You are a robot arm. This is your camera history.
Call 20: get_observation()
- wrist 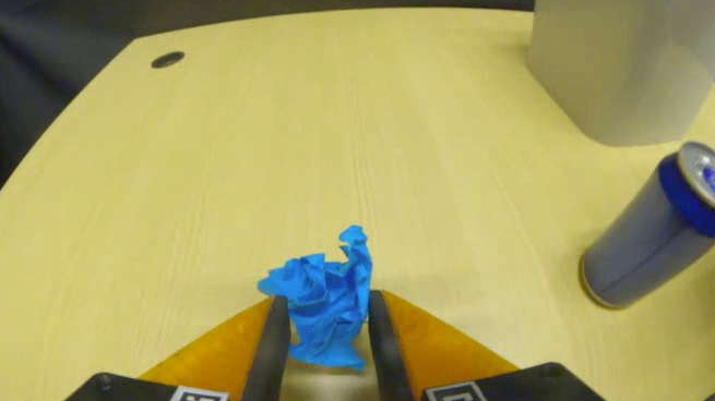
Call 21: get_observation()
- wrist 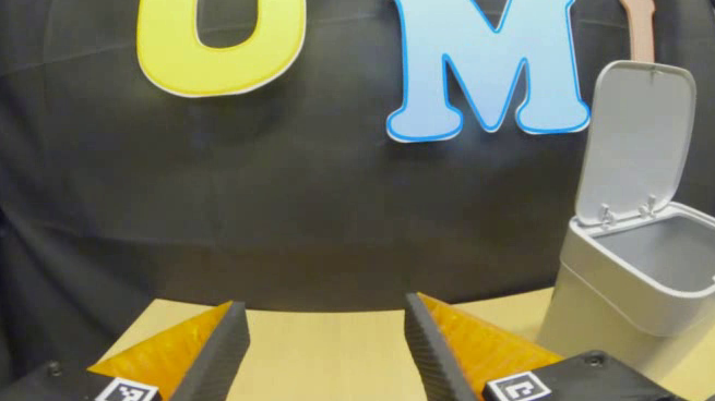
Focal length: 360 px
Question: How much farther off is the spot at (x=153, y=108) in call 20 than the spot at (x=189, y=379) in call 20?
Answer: 10.1 inches

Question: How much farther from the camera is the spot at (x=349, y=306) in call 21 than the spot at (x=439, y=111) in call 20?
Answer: 11.7 inches

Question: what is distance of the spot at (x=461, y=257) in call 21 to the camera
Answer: 23.0 inches

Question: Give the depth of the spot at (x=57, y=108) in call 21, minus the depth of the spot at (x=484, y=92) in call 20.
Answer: 4.9 inches

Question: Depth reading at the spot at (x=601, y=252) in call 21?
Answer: 11.0 inches

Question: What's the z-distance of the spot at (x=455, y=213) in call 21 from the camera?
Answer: 21.9 inches

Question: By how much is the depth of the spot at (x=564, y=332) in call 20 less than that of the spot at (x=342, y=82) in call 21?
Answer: 12.6 inches

